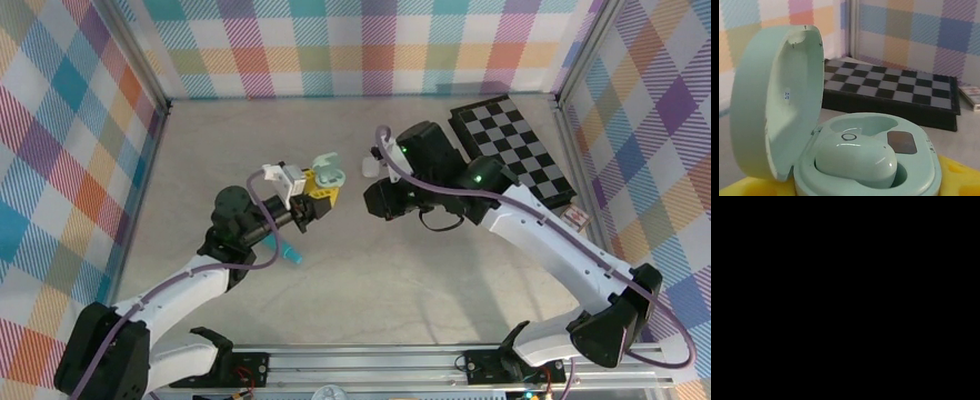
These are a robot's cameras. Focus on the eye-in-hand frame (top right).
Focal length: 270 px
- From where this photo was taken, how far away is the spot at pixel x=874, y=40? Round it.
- About 88 cm.
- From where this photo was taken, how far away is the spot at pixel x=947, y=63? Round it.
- About 77 cm.
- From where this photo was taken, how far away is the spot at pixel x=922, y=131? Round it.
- About 9 cm.
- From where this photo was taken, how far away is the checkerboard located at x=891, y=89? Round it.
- About 60 cm.
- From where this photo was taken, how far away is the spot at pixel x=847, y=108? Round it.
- About 59 cm.
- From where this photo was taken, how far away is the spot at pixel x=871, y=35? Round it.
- About 88 cm.
